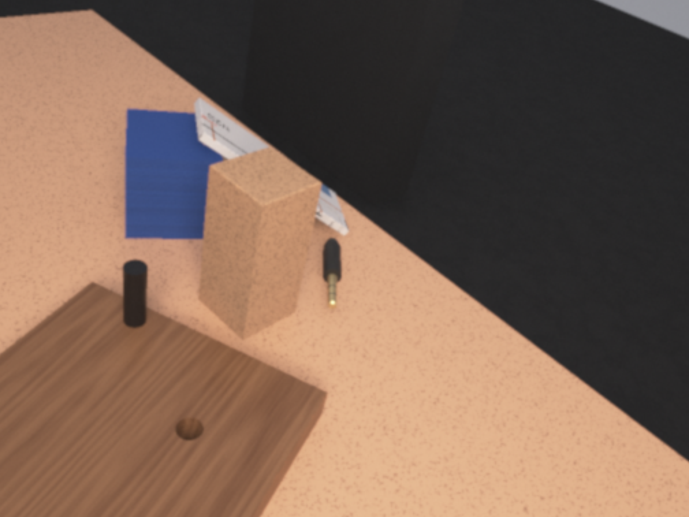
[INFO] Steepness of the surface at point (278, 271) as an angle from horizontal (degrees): 90°
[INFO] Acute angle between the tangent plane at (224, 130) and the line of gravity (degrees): 56°
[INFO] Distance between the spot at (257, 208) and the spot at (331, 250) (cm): 13.0 cm
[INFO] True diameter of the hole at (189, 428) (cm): 1.3 cm
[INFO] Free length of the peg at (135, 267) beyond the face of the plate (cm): 3.9 cm
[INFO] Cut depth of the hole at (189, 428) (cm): 1.6 cm
